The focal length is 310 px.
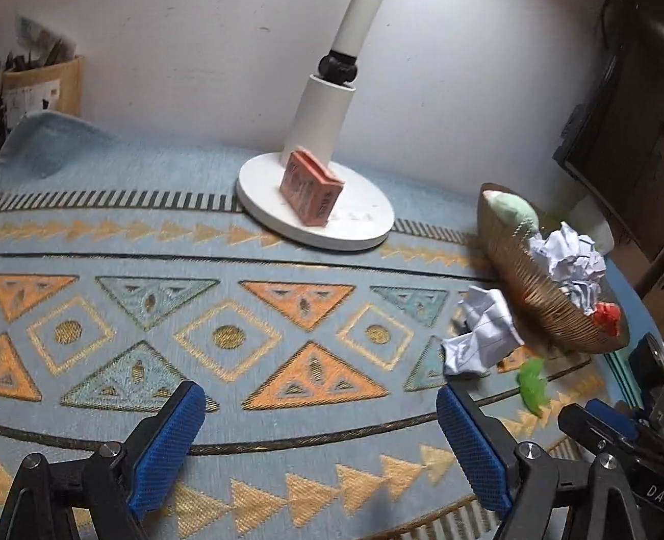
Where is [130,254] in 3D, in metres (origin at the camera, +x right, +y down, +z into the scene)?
(-0.139, -0.013, 0.185)

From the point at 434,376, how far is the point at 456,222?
10.52 inches

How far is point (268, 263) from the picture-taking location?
22.4cm

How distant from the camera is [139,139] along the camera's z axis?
28.9 centimetres

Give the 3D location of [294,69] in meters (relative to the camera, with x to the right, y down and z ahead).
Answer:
(-0.039, -0.223, 0.294)

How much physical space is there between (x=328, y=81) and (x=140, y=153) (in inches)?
8.26

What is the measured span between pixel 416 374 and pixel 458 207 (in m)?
0.33

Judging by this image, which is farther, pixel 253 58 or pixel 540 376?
pixel 253 58

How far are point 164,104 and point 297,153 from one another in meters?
0.18

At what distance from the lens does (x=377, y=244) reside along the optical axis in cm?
28.1

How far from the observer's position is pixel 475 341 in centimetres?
19.0

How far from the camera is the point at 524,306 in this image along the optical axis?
264 mm

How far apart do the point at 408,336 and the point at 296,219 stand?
124mm

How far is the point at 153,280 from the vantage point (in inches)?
7.00

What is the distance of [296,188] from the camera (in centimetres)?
24.9

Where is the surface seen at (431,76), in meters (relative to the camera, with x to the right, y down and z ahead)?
(0.126, -0.246, 0.328)

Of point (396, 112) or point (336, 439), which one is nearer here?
point (336, 439)

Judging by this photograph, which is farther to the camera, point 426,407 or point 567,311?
point 567,311

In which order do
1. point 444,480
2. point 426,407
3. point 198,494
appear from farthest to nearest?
1. point 426,407
2. point 444,480
3. point 198,494

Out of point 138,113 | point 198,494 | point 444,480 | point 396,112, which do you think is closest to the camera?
point 198,494

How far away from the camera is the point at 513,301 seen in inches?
12.31

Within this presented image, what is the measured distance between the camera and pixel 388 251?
28.9 centimetres

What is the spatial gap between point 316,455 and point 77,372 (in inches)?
5.26
